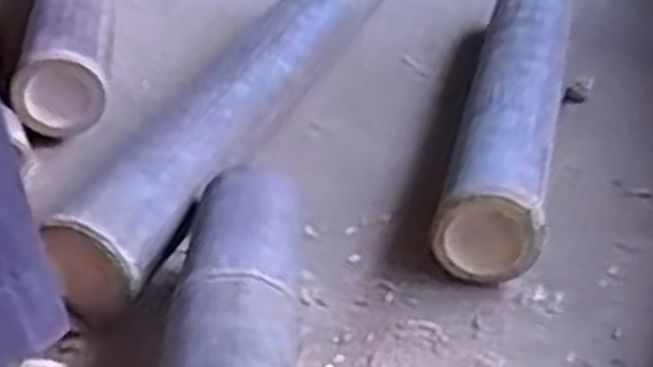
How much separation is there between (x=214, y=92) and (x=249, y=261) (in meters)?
0.24

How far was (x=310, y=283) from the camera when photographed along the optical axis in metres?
0.75

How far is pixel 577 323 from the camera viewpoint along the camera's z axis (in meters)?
0.68

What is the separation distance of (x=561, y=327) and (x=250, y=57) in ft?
1.22

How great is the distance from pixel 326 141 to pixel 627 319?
0.35 meters

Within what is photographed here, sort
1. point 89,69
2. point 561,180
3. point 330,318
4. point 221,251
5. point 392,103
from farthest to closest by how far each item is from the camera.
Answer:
1. point 392,103
2. point 89,69
3. point 561,180
4. point 330,318
5. point 221,251

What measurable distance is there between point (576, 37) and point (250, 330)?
1.818 ft

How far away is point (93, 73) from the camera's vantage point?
904mm

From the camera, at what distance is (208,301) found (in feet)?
2.00

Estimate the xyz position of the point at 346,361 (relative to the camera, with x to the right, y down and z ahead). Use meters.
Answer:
(0.014, 0.120, 0.688)

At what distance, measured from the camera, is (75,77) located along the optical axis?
2.955ft

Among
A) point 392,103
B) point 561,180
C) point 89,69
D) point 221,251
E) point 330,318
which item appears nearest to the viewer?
point 221,251

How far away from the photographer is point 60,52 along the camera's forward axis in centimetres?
89.9

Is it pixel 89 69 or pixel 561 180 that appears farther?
pixel 89 69

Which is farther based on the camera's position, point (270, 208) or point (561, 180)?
point (561, 180)

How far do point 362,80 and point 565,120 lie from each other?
236 millimetres

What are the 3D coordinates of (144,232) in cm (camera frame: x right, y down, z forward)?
(-12.4, 3.4, 71.5)

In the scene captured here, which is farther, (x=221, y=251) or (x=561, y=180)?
(x=561, y=180)

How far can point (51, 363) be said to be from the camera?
698 millimetres

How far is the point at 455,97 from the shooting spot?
980 millimetres

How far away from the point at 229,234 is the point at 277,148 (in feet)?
0.73

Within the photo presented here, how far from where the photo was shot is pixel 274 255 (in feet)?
2.17

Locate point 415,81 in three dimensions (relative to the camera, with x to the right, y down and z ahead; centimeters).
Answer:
(8.8, -10.1, 101.0)
